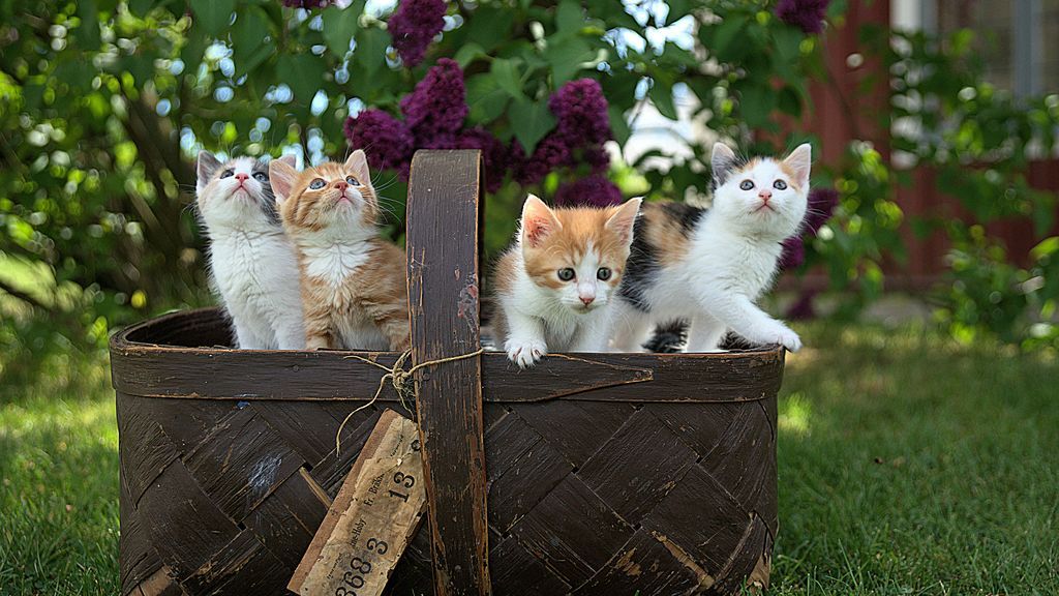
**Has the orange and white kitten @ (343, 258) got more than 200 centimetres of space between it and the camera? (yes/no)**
no

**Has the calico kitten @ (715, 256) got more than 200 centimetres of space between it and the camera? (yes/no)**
no

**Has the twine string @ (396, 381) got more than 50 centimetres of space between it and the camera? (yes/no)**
yes

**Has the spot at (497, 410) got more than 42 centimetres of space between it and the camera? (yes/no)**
yes

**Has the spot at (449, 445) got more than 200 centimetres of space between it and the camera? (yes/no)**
no

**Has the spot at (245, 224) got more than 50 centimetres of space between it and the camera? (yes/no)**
yes

